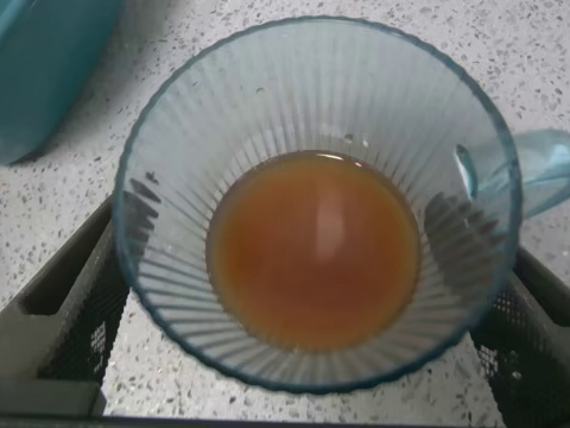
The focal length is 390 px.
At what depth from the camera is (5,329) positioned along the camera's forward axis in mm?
69

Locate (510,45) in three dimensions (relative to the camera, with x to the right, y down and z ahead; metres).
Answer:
(0.118, -0.089, 0.212)

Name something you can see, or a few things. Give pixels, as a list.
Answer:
- cup [235, 107]

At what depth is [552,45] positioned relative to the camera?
0.21 metres

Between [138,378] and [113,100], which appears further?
[113,100]

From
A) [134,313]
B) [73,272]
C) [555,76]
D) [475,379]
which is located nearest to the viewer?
[73,272]

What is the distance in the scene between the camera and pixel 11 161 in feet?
0.66

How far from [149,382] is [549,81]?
24.5cm

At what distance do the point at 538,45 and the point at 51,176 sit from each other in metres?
0.27

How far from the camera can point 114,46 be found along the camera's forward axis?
0.775ft

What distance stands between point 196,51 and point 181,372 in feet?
0.59

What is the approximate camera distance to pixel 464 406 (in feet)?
0.53

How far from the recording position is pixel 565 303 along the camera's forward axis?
8.4 centimetres

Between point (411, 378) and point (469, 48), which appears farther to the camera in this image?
point (469, 48)

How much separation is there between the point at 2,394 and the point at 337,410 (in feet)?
0.45

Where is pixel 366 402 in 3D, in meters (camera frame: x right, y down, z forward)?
(0.034, 0.079, 0.164)

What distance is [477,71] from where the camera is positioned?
209 mm

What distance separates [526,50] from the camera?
0.21 meters
